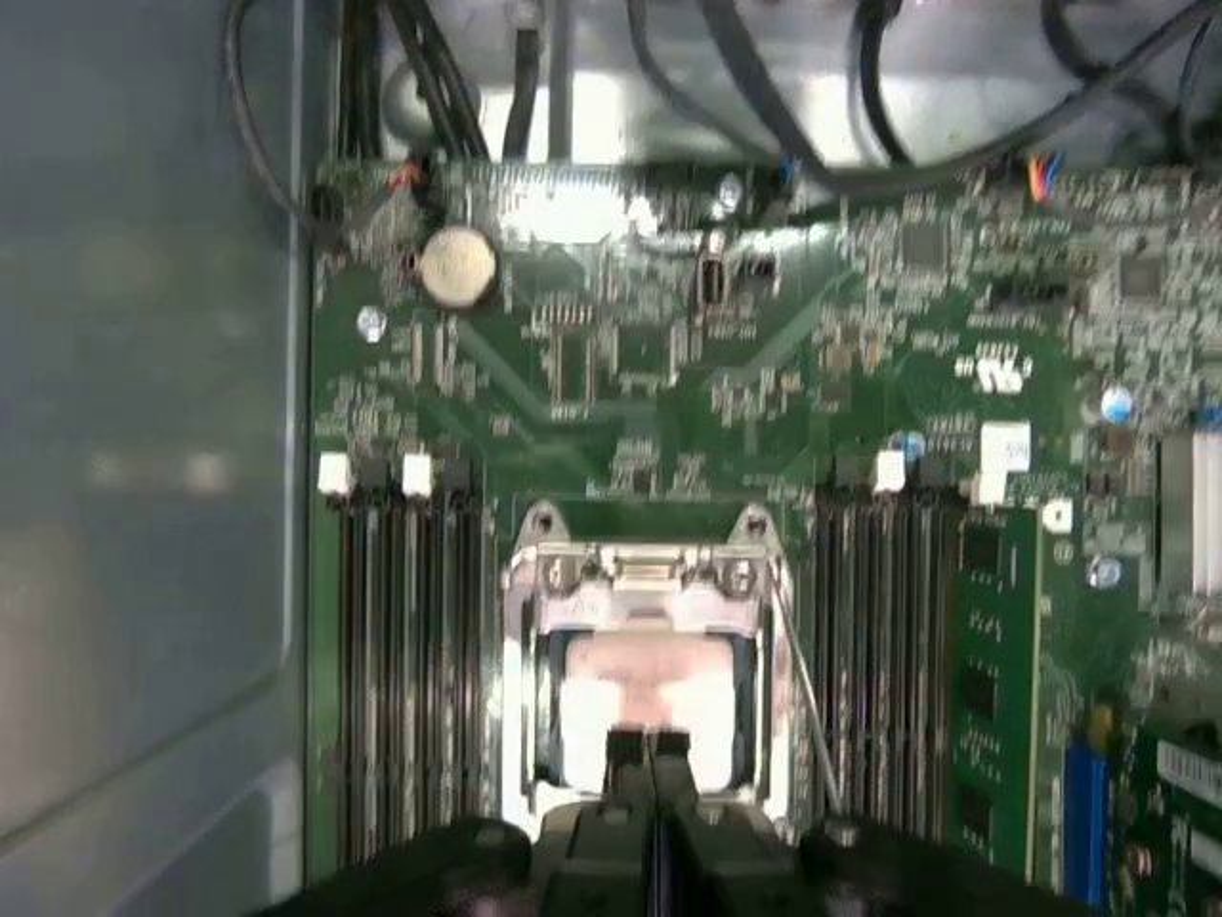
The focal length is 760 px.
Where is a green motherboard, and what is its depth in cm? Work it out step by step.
Location: (951, 383)
Opposite edges: (312, 531), (1206, 543)
Size in the image = sqrt((1206 - 312)^2 + (543 - 531)^2) = 894 px
Physical size: about 22.9 cm
Depth = focal length * physical size / size in the image = 760 * 22.9 / 894 = 19.5 cm
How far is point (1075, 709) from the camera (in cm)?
19.9
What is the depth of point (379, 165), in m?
0.202
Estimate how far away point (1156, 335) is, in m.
0.199
